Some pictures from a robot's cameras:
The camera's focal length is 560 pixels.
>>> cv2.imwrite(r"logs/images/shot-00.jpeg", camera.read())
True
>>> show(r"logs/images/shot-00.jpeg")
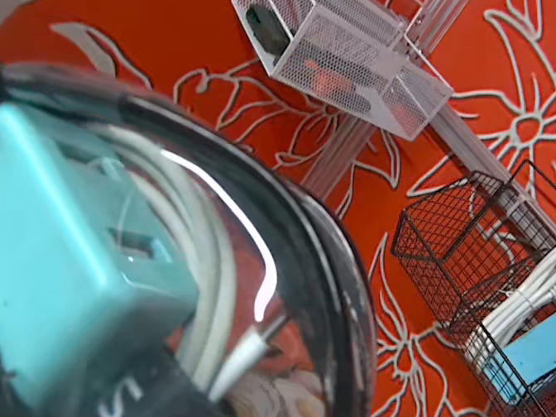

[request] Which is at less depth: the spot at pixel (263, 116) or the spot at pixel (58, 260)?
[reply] The spot at pixel (58, 260).
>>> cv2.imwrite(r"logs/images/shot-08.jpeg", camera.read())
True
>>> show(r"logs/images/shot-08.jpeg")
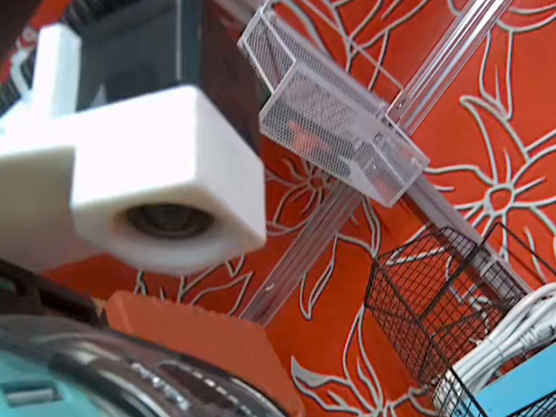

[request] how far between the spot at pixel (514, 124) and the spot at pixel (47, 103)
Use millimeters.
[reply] Approx. 723 millimetres.
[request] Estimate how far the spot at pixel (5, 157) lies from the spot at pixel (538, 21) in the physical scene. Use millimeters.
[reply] Approx. 800 millimetres.
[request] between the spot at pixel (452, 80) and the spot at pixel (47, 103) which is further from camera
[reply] The spot at pixel (452, 80).
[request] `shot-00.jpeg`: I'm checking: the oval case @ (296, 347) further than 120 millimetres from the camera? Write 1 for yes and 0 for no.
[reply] 0
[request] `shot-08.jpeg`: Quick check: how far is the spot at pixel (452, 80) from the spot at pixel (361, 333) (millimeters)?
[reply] Approx. 384 millimetres.
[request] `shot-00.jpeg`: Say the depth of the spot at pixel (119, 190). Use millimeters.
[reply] Approx. 97 millimetres.
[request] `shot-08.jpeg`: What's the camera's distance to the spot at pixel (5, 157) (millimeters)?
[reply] Approx. 121 millimetres.
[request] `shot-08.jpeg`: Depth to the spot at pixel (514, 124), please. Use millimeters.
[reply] Approx. 741 millimetres.
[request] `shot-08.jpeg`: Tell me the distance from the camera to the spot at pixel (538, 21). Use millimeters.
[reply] Approx. 768 millimetres.
